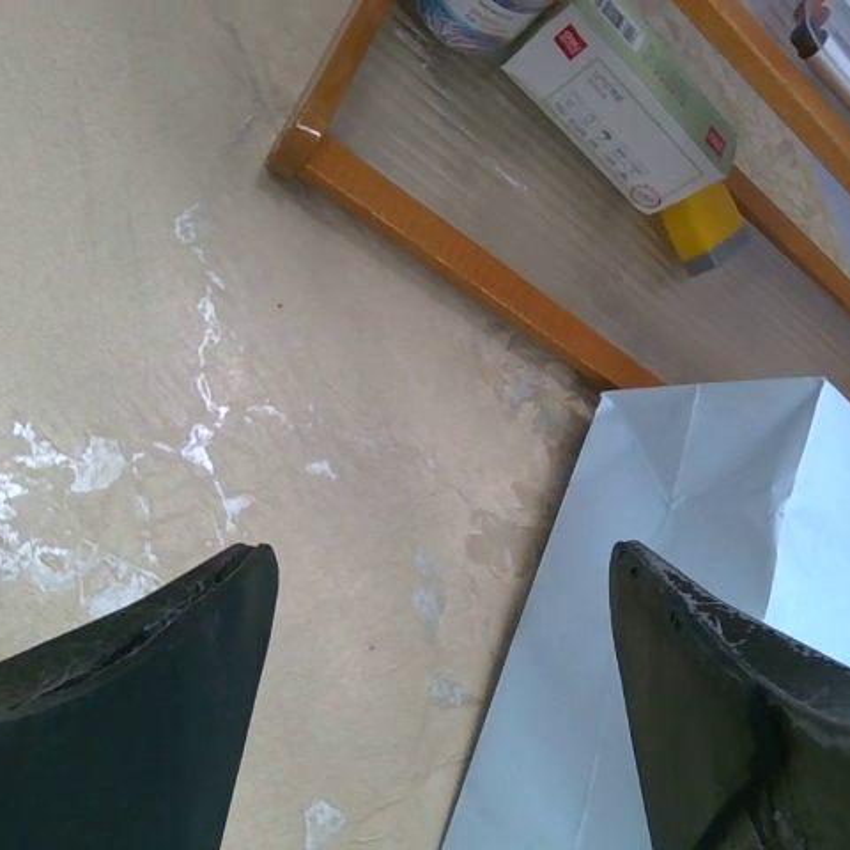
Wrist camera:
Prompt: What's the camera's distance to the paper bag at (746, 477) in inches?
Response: about 11.2 in

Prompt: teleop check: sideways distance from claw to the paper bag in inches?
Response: right by 4.2 in

